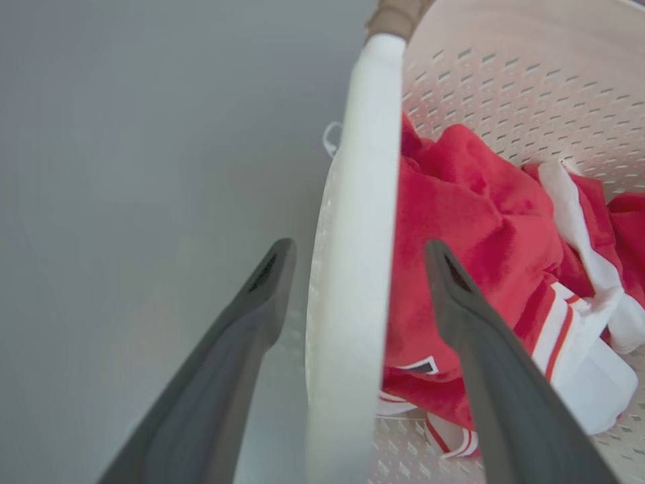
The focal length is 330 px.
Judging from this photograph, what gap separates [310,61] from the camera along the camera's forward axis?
0.837 feet

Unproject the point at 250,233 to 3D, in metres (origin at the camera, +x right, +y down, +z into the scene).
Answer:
(-0.052, -0.006, 0.245)

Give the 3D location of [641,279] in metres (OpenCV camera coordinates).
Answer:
(0.194, 0.024, 0.179)

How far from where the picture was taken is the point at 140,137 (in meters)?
0.24

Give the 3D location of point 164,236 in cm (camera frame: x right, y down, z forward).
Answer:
(-11.0, -0.4, 23.9)

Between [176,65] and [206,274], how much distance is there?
6.31 inches

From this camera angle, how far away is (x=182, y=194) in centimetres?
24.4

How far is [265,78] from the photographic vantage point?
25.4cm

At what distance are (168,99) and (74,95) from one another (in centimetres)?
6.3

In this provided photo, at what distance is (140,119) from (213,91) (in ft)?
0.19

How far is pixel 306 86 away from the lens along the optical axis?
254 millimetres

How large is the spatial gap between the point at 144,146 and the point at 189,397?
0.750 ft

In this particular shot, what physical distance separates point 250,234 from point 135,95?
0.13m

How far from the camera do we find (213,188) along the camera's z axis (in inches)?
9.73

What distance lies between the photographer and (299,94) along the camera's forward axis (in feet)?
0.83

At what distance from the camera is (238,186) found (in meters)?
0.25

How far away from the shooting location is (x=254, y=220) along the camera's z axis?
0.807ft

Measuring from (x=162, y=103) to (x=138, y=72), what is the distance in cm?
3.0
